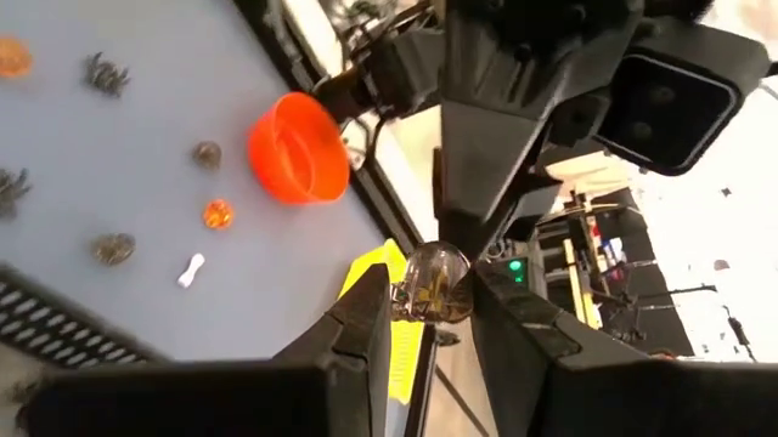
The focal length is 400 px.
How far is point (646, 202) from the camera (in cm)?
354.3
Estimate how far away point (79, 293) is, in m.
0.238
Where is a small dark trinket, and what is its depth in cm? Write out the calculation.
Location: (112, 247)
Endpoints: (113, 234), (113, 265)
Size in pixels = 265 - 234 = 31 px
Actual size: about 2.0 cm
Depth = focal length * actual size / size in pixels = 400 * 2.0 / 31 = 25.8 cm
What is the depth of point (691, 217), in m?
3.400
